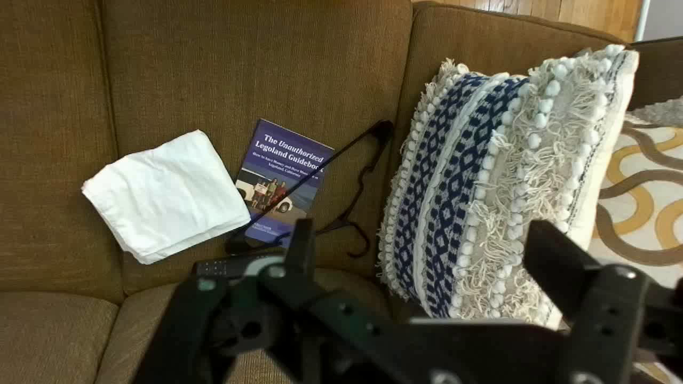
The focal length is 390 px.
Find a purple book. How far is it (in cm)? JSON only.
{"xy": [285, 155], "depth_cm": 76.5}
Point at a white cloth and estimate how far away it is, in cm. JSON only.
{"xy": [164, 196], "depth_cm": 71.6}
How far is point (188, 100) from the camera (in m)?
0.71
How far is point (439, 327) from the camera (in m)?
0.09
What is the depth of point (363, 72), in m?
0.76
